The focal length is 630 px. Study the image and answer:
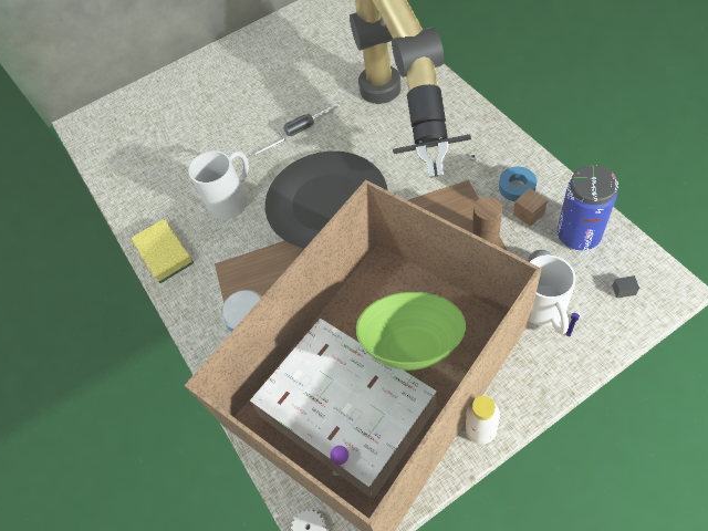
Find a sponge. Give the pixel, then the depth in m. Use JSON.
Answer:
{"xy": [162, 251], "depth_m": 1.134}

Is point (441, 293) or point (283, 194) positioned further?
point (283, 194)

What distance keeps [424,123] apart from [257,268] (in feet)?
1.25

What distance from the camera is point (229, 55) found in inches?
56.51

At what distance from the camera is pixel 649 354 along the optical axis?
183.0cm

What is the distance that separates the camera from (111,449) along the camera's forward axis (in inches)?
74.74

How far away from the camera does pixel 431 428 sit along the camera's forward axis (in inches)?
29.82

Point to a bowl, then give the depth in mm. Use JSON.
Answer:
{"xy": [410, 330], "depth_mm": 931}

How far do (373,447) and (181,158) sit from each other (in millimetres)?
730

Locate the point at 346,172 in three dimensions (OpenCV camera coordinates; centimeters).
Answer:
(-1.3, -17.7, 120.2)

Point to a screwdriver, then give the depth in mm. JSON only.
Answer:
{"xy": [304, 122], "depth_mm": 1266}

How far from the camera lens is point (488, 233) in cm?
103.7

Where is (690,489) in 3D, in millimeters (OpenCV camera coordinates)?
(885, 589, 1624)

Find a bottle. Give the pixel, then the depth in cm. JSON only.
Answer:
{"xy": [481, 419], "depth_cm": 83.9}

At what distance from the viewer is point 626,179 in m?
2.17

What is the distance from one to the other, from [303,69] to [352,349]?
714 millimetres

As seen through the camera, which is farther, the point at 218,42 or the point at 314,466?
the point at 218,42

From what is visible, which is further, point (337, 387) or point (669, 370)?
point (669, 370)

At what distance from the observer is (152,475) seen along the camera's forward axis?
184.1 cm

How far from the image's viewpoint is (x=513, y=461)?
1.72m

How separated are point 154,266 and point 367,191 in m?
0.41
